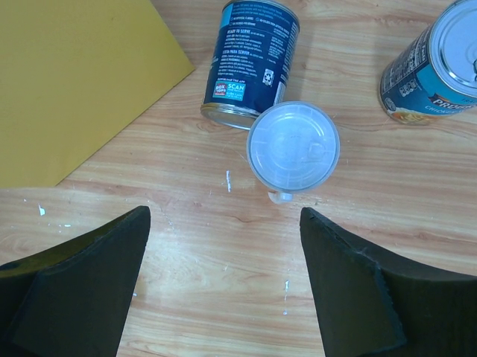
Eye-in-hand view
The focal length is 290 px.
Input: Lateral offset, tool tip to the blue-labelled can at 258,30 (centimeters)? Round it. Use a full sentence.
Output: The off-center distance of the blue-labelled can at 258,30 from the gripper centerline is 3 centimeters to the right.
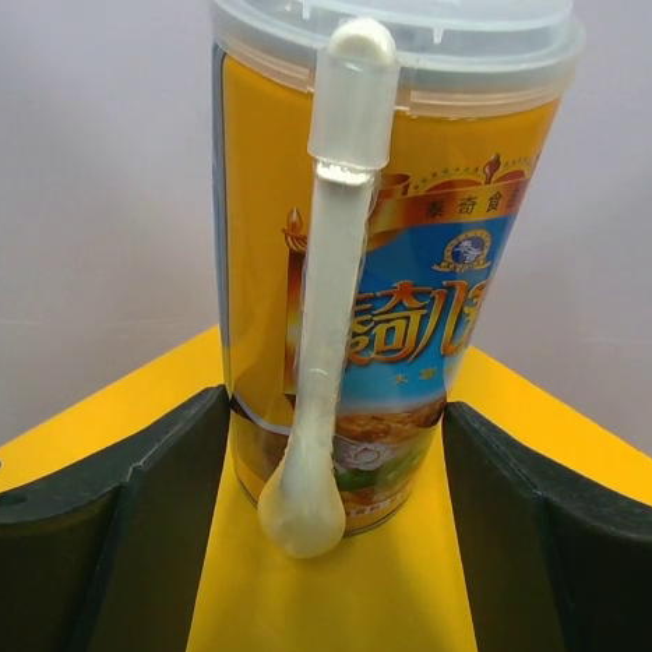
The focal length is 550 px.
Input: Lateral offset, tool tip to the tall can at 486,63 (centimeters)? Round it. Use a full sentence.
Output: The off-center distance of the tall can at 486,63 from the gripper centerline is 2 centimeters to the right.
